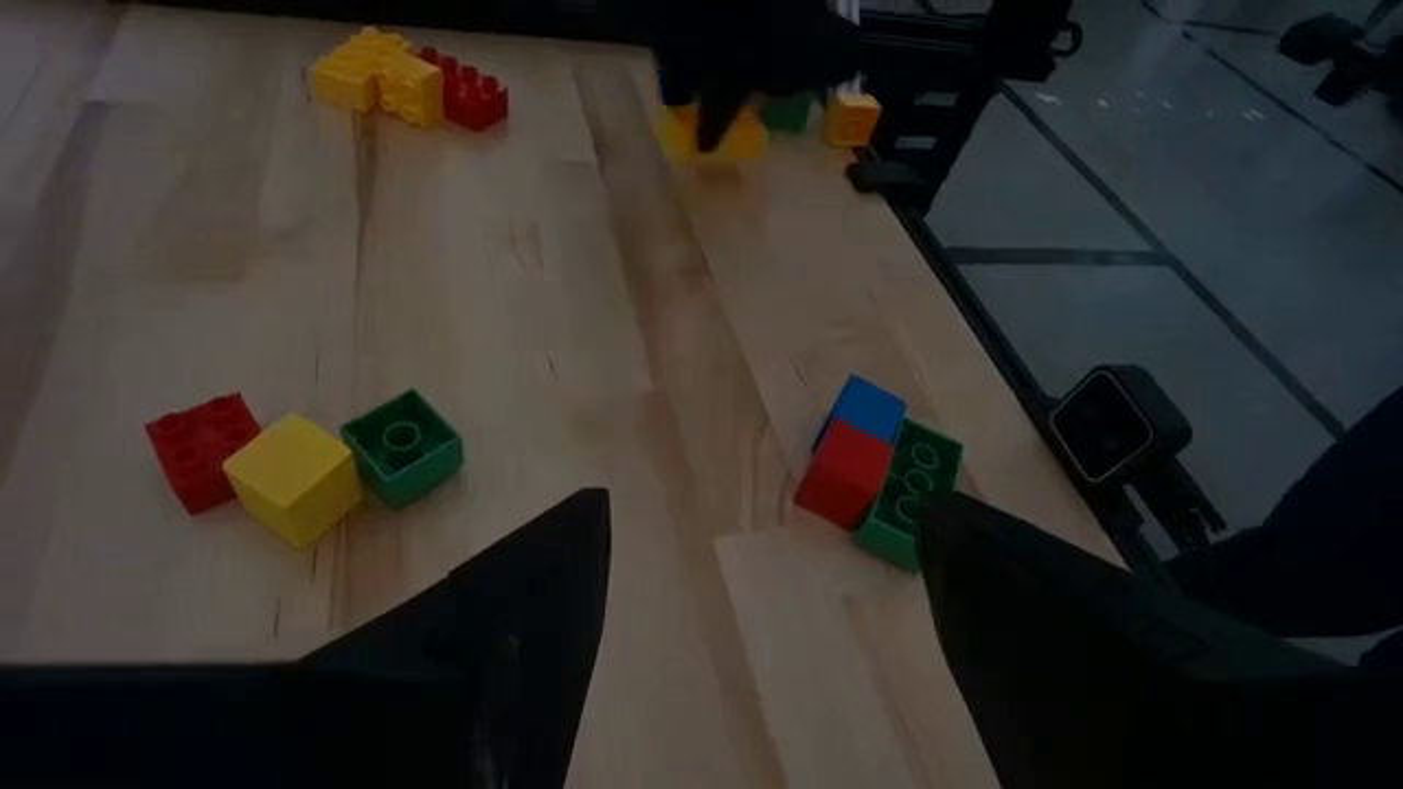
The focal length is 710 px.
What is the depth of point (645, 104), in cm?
51.3
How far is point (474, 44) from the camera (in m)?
0.516
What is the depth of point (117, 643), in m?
0.226
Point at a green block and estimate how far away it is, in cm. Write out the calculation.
Position in the image: (402, 439)
Opposite edges: (362, 472), (447, 421)
Apparent size = sqrt((447 - 362)**2 + (472 - 421)**2) = 99 px
Actual size ~ 3.5 cm
Distance = focal length * actual size / apparent size = 710 * 3.5 / 99 = 25.1 cm
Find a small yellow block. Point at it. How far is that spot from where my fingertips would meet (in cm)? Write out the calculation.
Where the fingertips would meet: pixel (771, 524), depth ~ 11.0 cm
Small yellow block: pixel (290, 472), depth ~ 24.4 cm
Forward = object depth - fingertip depth = 24.4 - 11.0 = 13.4 cm
Right of the fingertips ~ -15.4 cm
Down from the fingertips ~ 0.6 cm
Total distance = sqrt(forward**2 + right**2 + down**2) = sqrt(13.4**2 + (-15.4)**2 + 0.6**2) = 20.4 cm
